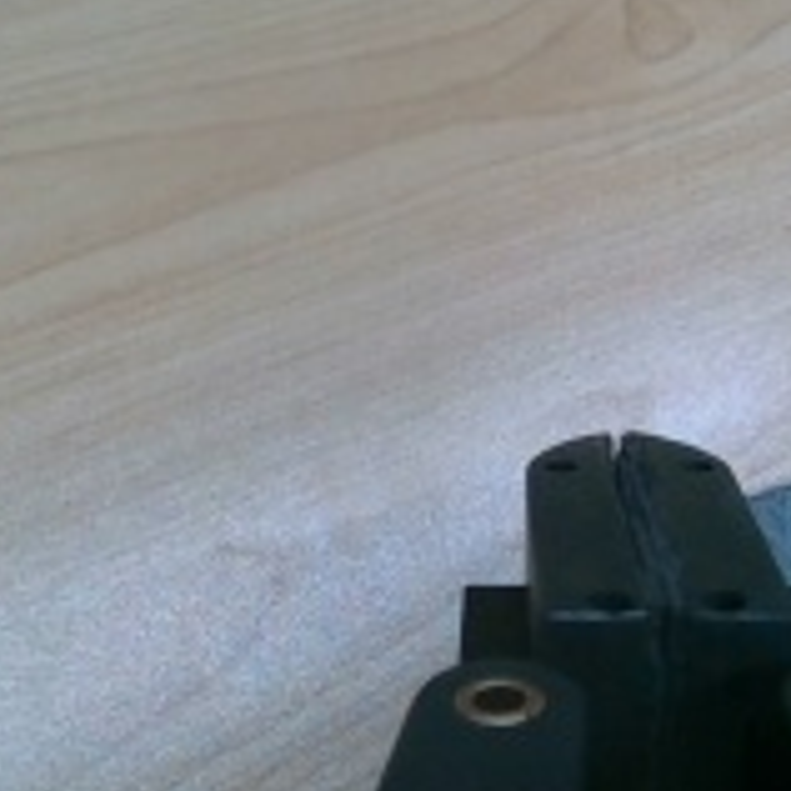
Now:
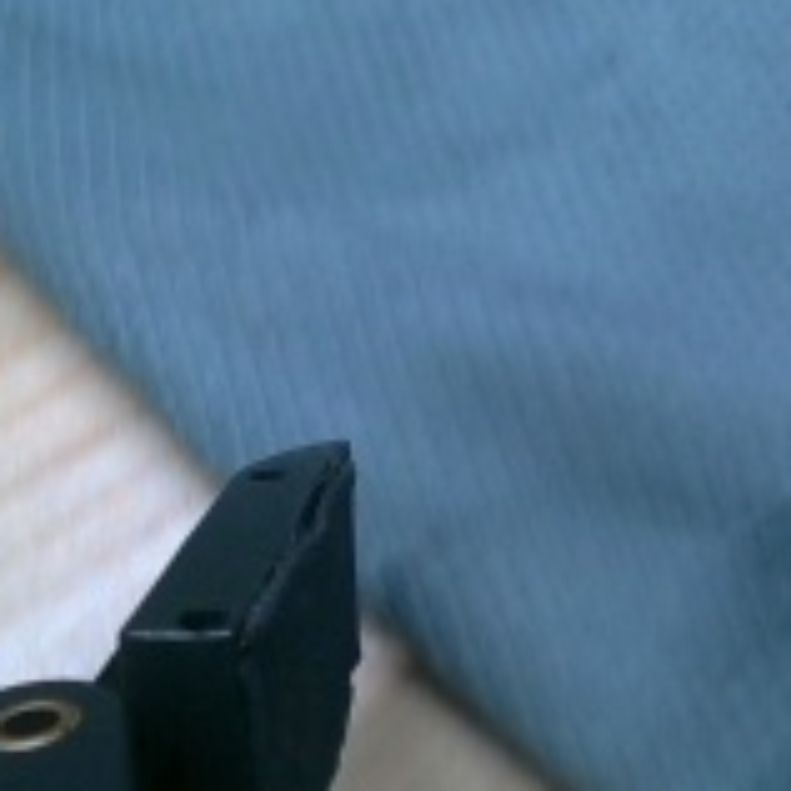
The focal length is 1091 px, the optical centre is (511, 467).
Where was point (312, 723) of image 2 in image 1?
on the gripper
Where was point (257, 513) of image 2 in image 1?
on the gripper
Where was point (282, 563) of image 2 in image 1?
on the gripper
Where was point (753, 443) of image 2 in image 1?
out of view
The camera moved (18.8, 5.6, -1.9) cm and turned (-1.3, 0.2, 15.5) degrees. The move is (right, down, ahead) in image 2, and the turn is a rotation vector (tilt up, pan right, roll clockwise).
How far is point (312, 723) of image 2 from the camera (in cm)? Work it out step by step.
Same point in image 1: it moves with the camera, so can't triangulate
Depth ≈ 8.2 cm
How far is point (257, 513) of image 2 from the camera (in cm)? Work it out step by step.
Same point in image 1: it moves with the camera, so can't triangulate
Depth ≈ 8.4 cm
